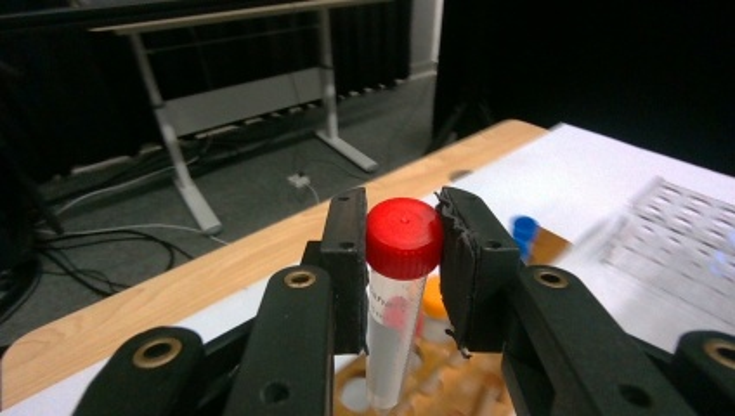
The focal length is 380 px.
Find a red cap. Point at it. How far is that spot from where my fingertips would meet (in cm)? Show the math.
Where the fingertips would meet: pixel (401, 230), depth ≈ 11.2 cm
Red cap: pixel (404, 236), depth ≈ 9.3 cm
Forward = object depth - fingertip depth = 9.3 - 11.2 = -1.9 cm
Right of the fingertips ≈ -0.1 cm
Down from the fingertips ≈ 0.0 cm
Total distance = √(forward² + right² + down²) = √((-1.9)² + (-0.1)² + 0.0²) = 1.9 cm
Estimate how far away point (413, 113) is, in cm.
226.4
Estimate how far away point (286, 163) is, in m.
1.802
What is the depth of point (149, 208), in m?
1.540
